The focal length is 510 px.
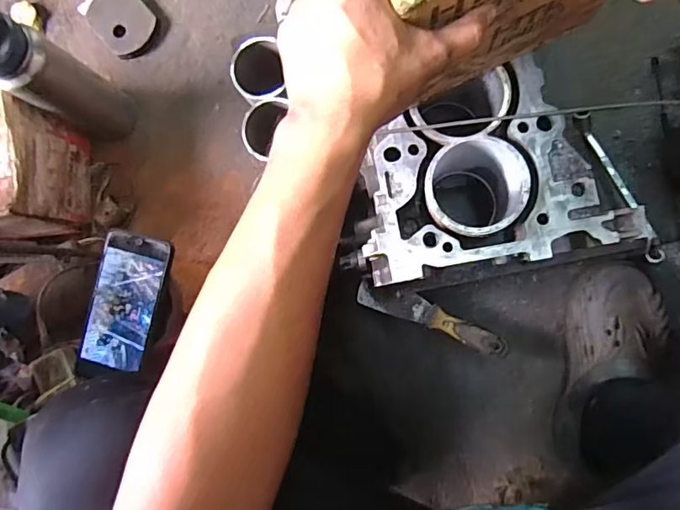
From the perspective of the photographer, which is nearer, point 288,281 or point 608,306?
point 288,281

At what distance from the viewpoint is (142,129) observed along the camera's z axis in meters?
0.767

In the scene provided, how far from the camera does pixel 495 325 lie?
700mm

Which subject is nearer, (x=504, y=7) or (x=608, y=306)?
(x=504, y=7)

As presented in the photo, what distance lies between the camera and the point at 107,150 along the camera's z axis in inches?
29.62

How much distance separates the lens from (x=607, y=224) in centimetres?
42.8

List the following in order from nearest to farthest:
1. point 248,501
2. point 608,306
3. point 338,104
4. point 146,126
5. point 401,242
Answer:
point 248,501
point 338,104
point 401,242
point 608,306
point 146,126

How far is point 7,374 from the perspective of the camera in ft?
2.370

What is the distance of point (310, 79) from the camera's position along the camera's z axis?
302mm

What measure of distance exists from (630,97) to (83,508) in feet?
2.483

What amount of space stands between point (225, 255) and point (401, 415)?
18.89 inches

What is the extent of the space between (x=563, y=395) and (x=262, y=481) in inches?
20.42

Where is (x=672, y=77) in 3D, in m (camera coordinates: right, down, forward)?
(0.433, -0.231, 0.660)

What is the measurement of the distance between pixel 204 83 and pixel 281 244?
0.589m

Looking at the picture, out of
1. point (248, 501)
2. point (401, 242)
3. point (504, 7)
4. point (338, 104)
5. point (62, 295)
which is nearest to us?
point (248, 501)

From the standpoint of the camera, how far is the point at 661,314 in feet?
2.032

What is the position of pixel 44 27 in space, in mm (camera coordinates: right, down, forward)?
(-464, -357, 794)

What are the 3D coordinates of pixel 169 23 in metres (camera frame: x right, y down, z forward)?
(-0.259, -0.351, 0.771)

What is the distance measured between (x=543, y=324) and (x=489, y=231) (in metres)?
0.316

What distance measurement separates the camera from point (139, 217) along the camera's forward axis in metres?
0.782

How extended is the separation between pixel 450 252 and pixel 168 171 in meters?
0.519

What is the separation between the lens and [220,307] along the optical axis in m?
0.275

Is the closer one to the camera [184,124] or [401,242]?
[401,242]
